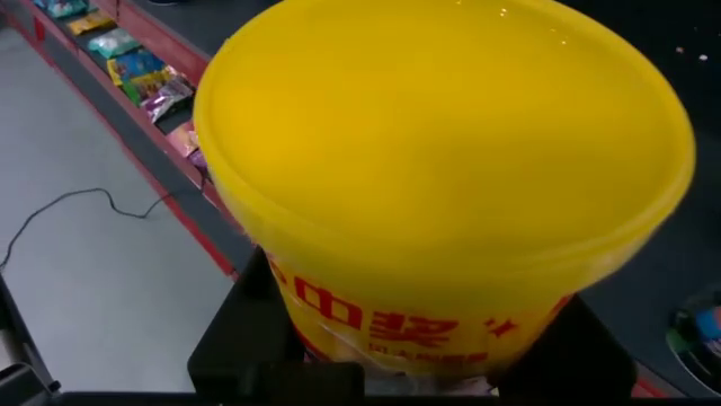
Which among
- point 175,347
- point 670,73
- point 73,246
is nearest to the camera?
point 670,73

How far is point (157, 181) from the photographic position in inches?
55.44

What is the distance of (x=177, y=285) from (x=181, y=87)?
647 millimetres

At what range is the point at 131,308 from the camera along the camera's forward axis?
1.21 m

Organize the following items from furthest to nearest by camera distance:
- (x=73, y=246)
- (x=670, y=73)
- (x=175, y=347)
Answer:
(x=73, y=246) > (x=175, y=347) > (x=670, y=73)

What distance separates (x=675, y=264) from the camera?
0.29 metres

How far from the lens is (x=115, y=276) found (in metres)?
1.28

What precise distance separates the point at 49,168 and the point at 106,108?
343 millimetres

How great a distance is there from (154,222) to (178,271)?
0.817 feet

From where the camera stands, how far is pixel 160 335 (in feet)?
3.80

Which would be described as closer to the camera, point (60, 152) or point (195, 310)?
point (195, 310)

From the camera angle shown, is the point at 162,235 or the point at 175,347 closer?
the point at 175,347

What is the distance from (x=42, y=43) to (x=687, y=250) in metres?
2.62

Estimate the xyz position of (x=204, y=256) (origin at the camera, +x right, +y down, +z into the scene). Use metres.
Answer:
(-0.542, 0.184, 1.294)

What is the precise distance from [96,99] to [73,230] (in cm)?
62.2

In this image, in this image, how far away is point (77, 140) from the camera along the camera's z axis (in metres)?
1.65

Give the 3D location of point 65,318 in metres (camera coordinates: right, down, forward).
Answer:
(-0.961, 0.374, 1.208)

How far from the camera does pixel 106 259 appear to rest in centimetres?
132.4

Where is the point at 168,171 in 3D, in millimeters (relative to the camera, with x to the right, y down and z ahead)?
(-736, -123, 1422)

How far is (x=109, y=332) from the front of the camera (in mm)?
1175

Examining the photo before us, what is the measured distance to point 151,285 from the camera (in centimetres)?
125.6

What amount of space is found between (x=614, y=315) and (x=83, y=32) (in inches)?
66.56
